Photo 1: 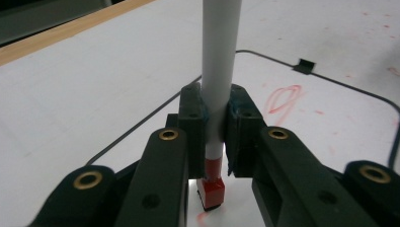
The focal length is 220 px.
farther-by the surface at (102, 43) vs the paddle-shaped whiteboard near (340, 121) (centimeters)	10.7
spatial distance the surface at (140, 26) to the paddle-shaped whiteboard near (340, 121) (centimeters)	27.0
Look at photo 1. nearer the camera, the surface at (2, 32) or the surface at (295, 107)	surface at (295, 107)
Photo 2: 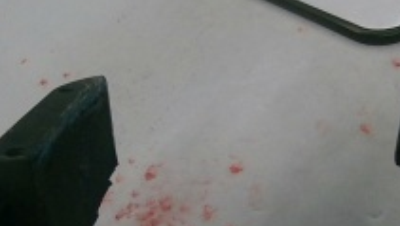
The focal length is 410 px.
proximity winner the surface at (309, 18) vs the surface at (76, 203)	surface at (76, 203)
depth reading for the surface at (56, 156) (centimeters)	8.1
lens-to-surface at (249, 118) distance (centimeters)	15.2
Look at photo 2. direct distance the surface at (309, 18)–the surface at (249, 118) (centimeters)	5.0
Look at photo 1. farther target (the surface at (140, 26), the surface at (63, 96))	surface at (140, 26)
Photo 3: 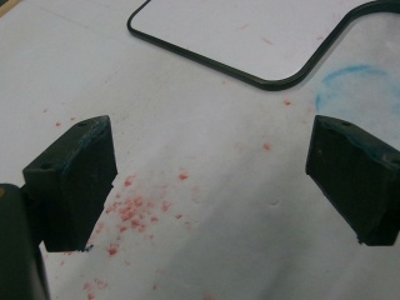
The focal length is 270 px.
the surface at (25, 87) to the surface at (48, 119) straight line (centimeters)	5.8
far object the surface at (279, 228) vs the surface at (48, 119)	surface at (48, 119)
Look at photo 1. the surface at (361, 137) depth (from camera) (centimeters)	15.7
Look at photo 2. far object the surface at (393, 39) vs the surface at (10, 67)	surface at (10, 67)
